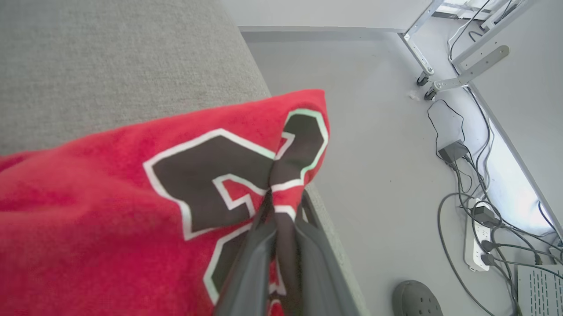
How far back from the lens is the surface at x=80, y=55? I need it in cm. Answer in a sentence.
It's roughly 15.8 cm from the lens.
Where along the depth axis is the surface at x=66, y=14, counting from the camera? I need it in cm. Tell me briefly.
Close to 16.5 cm.
What depth would a depth sensor at the camera report for the surface at x=87, y=39? I need it in cm. Tell me briefly.
About 16.2 cm.
